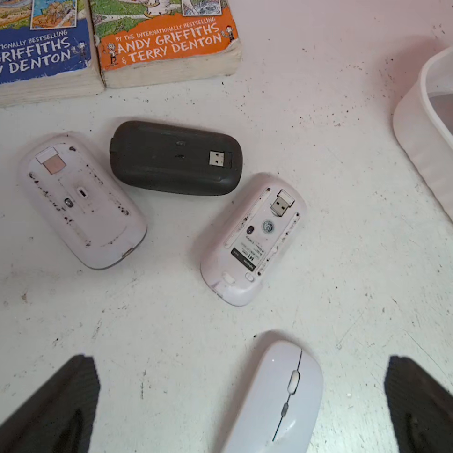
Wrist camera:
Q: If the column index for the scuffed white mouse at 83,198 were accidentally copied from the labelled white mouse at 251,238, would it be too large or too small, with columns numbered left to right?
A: too large
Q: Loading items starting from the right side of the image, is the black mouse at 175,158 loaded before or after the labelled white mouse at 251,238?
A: after
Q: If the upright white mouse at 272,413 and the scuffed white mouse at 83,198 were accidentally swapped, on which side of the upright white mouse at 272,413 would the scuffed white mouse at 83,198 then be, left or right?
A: right
